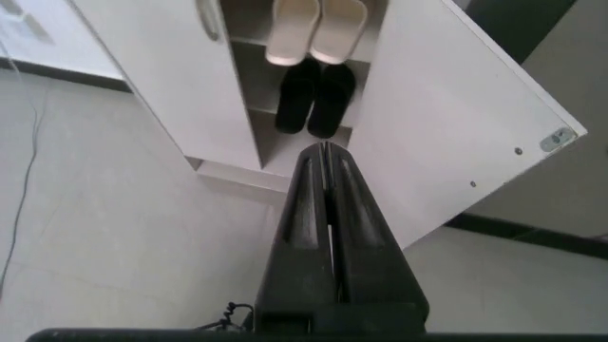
[request] Which is closest to the camera between the surface at <557, 15> and the surface at <39, 212>?
[reply] surface at <557, 15>
[request] Not the pixel distance, the real one: how far is the surface at <55, 192> from the surface at <448, 312> in centimeters?
[reply] 150.8
[request] Say which is nearer to the lens: the surface at <448, 312> or the surface at <569, 163>.
[reply] surface at <569, 163>
[request] From the camera, how far is the surface at <48, 122> in centimeters?
[reply] 131.6
